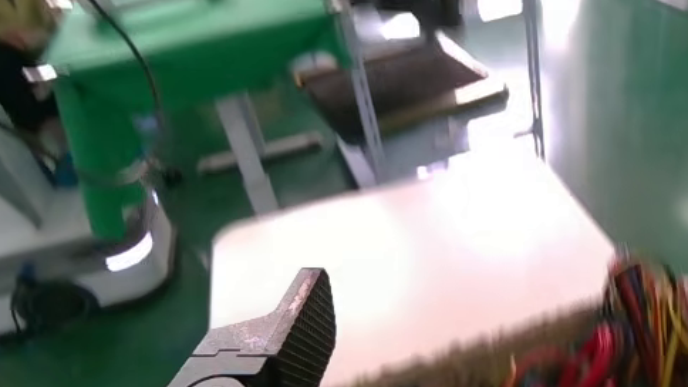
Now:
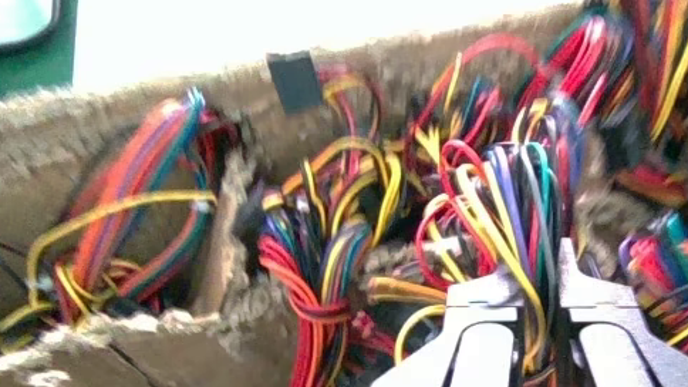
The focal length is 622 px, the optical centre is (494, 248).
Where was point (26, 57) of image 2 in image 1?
[145, 308]
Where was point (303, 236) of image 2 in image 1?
out of view
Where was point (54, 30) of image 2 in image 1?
[169, 283]
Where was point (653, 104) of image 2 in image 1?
[655, 380]
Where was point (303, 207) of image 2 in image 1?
out of view
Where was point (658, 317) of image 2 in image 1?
out of view
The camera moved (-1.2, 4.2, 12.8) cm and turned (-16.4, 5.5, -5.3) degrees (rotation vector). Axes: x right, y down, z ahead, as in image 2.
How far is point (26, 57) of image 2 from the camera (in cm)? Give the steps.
Match in image 1: (145, 308)
Lens distortion: too large to triangulate
Depth ≈ 143.3 cm
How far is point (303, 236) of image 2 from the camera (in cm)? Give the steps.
Match in image 1: out of view, so can't triangulate
Depth ≈ 22.0 cm
